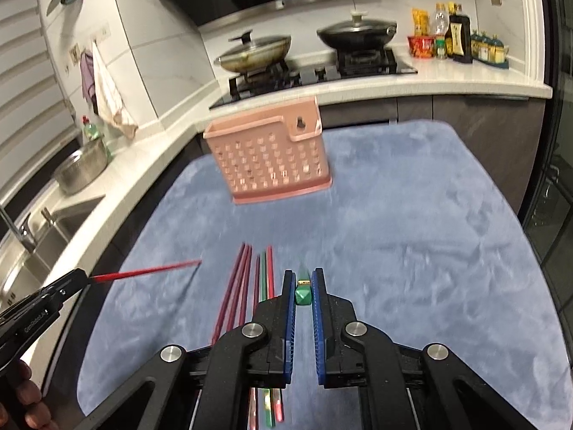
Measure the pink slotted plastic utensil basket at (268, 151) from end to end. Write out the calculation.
Actual size ≈ 18.0 cm
Opposite edges: (217, 163), (323, 142)
Size in pixels = √((323 − 217)² + (163 − 142)²) = 108 px
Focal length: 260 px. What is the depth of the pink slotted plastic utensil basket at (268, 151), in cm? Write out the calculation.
Distance from the camera = focal length × actual size / size in pixels = 260 × 18.0 / 108 = 43.3 cm
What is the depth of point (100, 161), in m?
0.720
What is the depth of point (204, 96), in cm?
112.2
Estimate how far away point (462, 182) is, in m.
0.388
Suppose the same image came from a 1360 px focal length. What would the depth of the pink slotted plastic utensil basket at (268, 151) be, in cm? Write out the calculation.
Distance from the camera = focal length × actual size / size in pixels = 1360 × 18.0 / 108 = 226.7 cm
